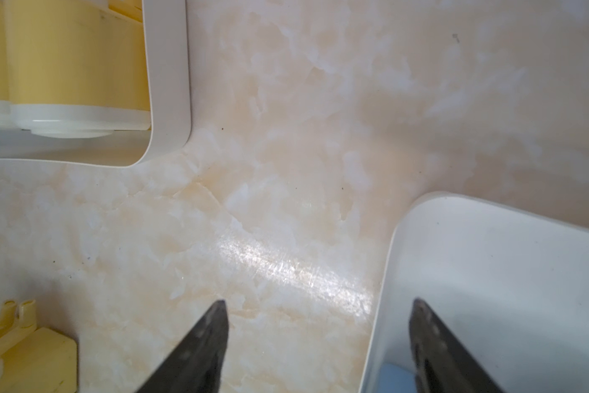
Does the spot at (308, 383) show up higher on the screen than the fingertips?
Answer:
No.
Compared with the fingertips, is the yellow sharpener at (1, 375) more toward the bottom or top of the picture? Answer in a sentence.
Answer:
The yellow sharpener at (1, 375) is closer to the bottom edge than the fingertips.
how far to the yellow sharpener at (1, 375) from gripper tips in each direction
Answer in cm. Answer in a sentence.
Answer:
Relative to the gripper's fingertips, the yellow sharpener at (1, 375) is positioned 24.9 cm left, 15.1 cm down and 6.3 cm forward.
